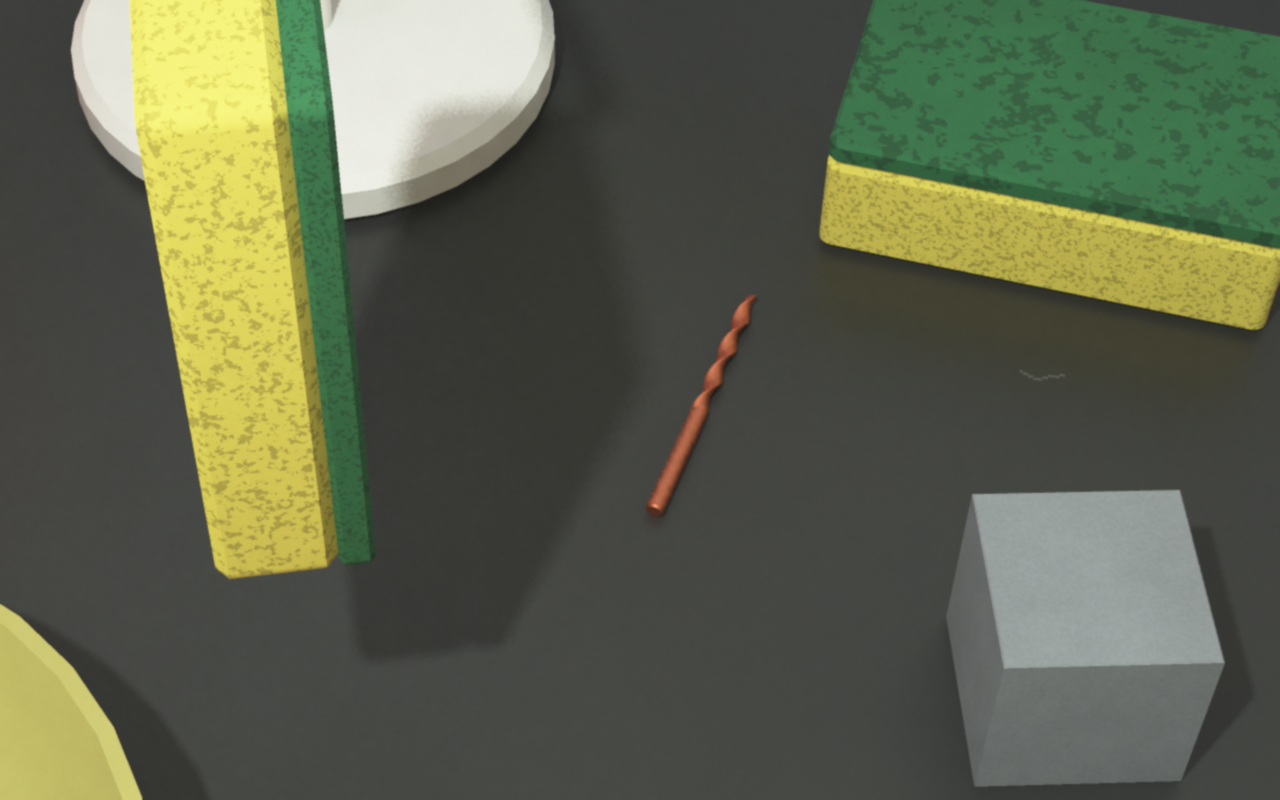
the cube at 1081,638 compared to the surface at 233,145, nearer:
the surface at 233,145
the surface at 349,146 compared to the sponge at 256,275, nearer:
the sponge at 256,275
the surface at 28,714 compared to the surface at 694,623, nearer:
the surface at 28,714
the sponge at 256,275 / the cube at 1081,638 distance:
0.180 meters
